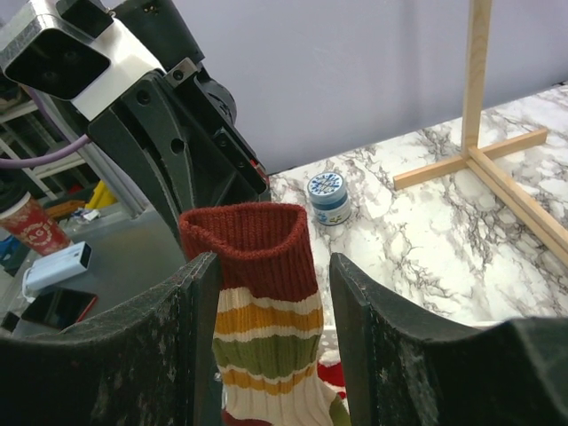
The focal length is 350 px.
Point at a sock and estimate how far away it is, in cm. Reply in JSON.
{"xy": [269, 327], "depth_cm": 17.4}
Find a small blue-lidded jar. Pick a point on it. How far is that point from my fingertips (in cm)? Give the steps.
Where the fingertips would meet: at (273, 261), depth ≈ 14.9 cm
Small blue-lidded jar: at (328, 194), depth ≈ 57.0 cm
Ahead = object depth − fingertip depth = 57.0 − 14.9 = 42.1 cm
Right of the fingertips ≈ 7.5 cm
Down from the fingertips ≈ -5.3 cm
Distance = √(ahead² + right² + down²) = √(42.1² + 7.5² + (-5.3)²) = 43.1 cm
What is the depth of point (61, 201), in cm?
246.4
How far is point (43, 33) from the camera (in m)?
0.17
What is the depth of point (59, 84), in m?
0.20
